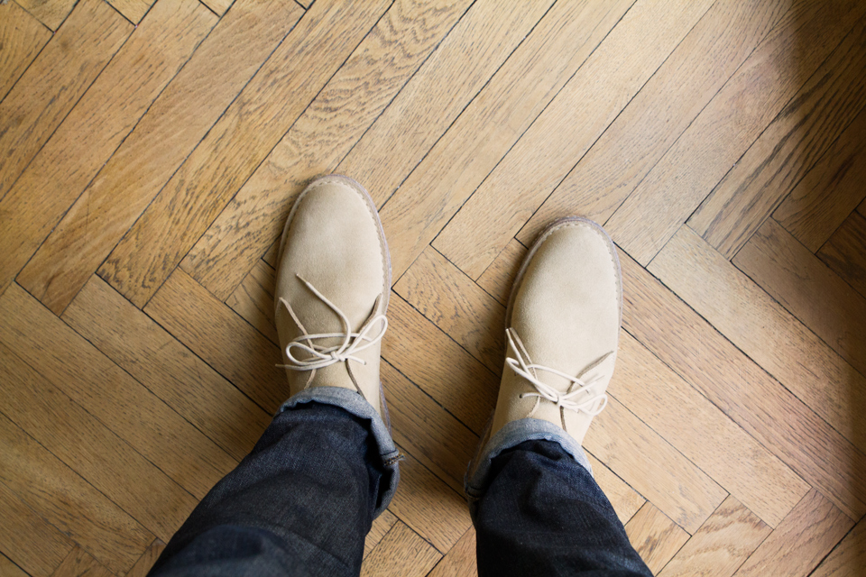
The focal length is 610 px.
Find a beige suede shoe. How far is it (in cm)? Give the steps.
Location: (334, 290)
Endpoints: (332, 177), (336, 386)
Size in the image = √((336 - 332)² + (386 - 177)²) = 209 px
Physical size ≈ 19.2 cm
Depth = focal length · physical size / size in the image = 610 · 19.2 / 209 = 56.0 cm
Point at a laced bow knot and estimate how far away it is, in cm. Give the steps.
Location: (332, 352)
Endpoints: (286, 347), (387, 327)
Size in the image = √((387 - 286)² + (347 - 327)²) = 103 px
Physical size ≈ 9.3 cm
Depth = focal length · physical size / size in the image = 610 · 9.3 / 103 = 55.1 cm
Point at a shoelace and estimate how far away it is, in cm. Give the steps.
Location: (549, 390)
Endpoints: (507, 357), (603, 409)
Size in the image = √((603 - 507)² + (409 - 357)²) = 109 px
Physical size ≈ 9.9 cm
Depth = focal length · physical size / size in the image = 610 · 9.9 / 109 = 55.4 cm
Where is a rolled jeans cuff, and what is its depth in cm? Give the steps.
Location: (374, 429)
Endpoints: (321, 387), (399, 480)
Size in the image = √((399 - 321)² + (480 - 387)²) = 121 px
Physical size ≈ 10.1 cm
Depth = focal length · physical size / size in the image = 610 · 10.1 / 121 = 50.9 cm
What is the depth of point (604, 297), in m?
0.563
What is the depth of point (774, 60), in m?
0.551
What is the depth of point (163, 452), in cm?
57.8
